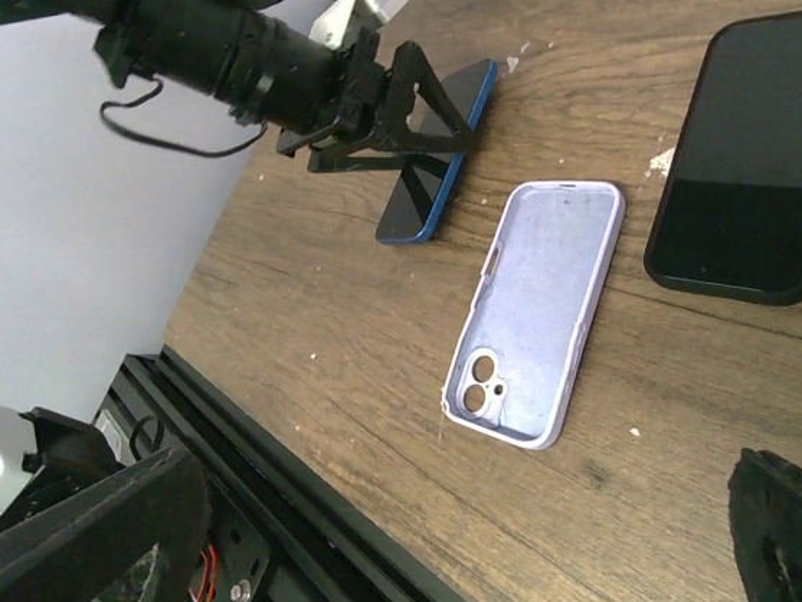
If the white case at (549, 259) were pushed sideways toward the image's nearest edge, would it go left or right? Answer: Right
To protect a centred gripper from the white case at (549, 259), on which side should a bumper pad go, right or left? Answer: Right
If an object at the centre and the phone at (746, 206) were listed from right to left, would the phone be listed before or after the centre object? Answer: Before
